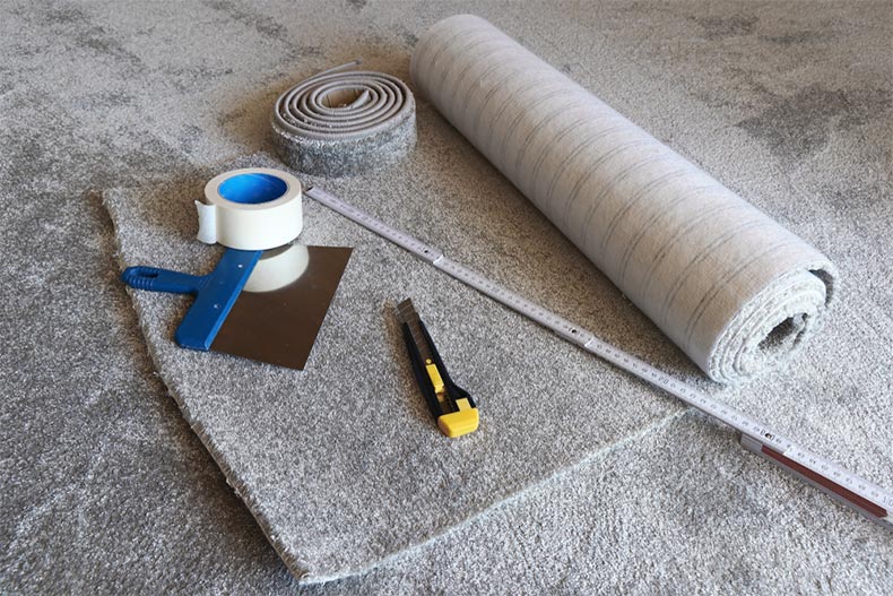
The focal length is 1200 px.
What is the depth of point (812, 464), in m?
1.125
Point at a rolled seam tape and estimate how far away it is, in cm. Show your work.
Location: (251, 214)
Opposite edges: (199, 218), (302, 210)
Apparent size = sqrt((302 - 199)**2 + (218 - 210)**2) = 103 px
Actual size ~ 11.1 cm
Depth = focal length * actual size / apparent size = 1200 * 11.1 / 103 = 129.3 cm
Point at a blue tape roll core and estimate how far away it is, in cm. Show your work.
Location: (252, 188)
Opposite edges: (217, 190), (287, 187)
Apparent size = sqrt((287 - 217)**2 + (190 - 187)**2) = 70 px
Actual size ~ 7.8 cm
Depth = focal length * actual size / apparent size = 1200 * 7.8 / 70 = 133.7 cm
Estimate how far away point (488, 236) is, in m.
1.371
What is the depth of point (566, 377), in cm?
120.0
